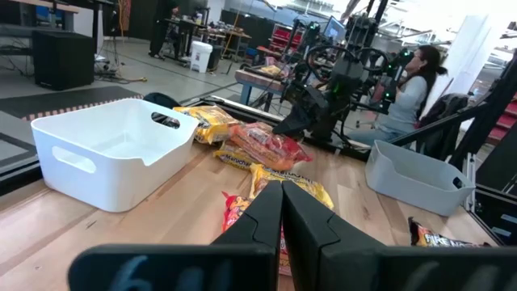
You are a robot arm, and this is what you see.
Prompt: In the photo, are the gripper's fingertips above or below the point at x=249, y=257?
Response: Above.

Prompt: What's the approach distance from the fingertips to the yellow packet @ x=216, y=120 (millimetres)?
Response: 430 mm.

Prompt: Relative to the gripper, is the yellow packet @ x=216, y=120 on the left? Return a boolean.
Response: True

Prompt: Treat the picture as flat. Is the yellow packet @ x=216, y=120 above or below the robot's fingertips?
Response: Above.

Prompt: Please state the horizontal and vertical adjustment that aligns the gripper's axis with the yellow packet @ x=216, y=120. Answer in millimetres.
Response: Left by 103 mm; down by 77 mm.

